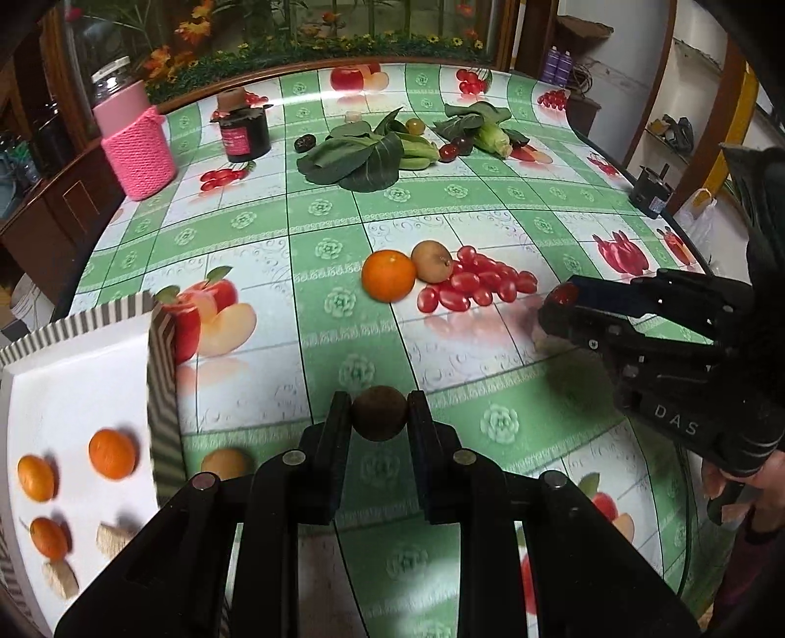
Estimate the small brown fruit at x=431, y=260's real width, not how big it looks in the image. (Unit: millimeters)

23 mm

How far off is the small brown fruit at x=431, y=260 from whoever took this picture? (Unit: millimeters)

179 mm

